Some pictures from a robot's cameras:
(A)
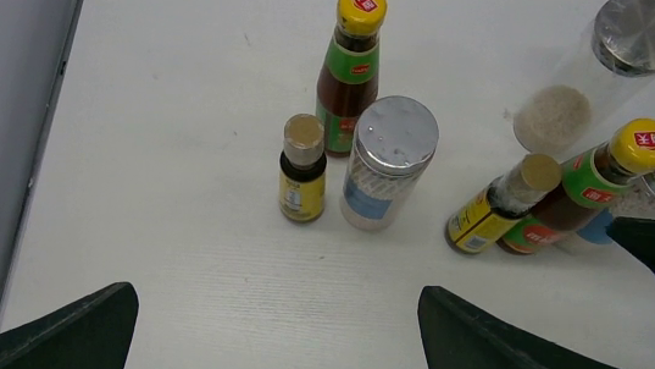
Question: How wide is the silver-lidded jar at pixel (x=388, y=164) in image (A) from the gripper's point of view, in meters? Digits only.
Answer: 0.051

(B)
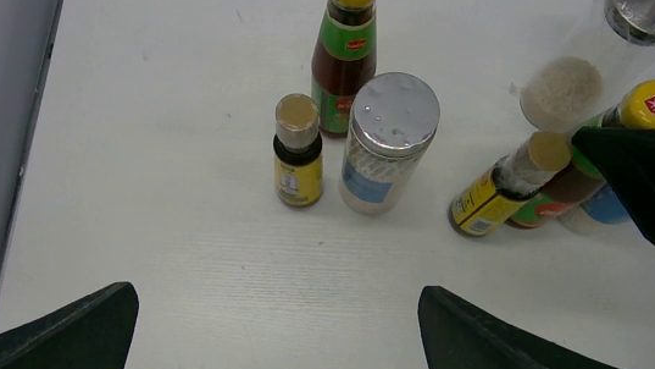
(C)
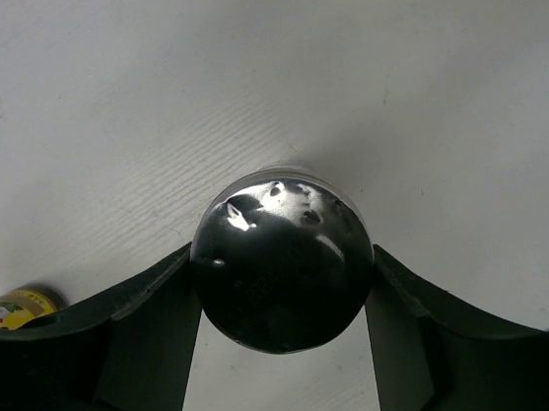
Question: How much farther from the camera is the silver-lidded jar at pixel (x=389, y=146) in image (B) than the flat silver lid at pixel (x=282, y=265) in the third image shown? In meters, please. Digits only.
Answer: 0.186

